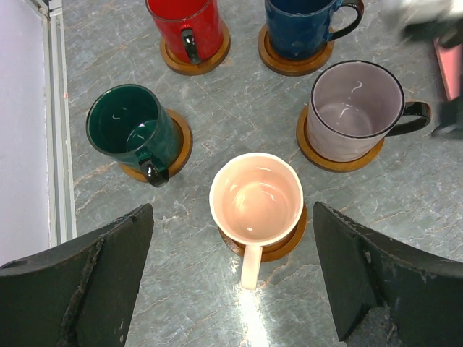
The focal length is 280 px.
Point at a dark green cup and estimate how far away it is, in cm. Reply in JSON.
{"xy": [131, 128], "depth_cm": 38.4}
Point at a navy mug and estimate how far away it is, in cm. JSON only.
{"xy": [298, 23], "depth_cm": 33.2}
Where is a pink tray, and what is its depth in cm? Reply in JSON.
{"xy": [449, 59], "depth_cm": 37.4}
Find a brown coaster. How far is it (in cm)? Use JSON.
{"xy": [335, 166], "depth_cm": 35.2}
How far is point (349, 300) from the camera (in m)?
0.10
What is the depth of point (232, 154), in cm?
38.4
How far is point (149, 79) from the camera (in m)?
0.44
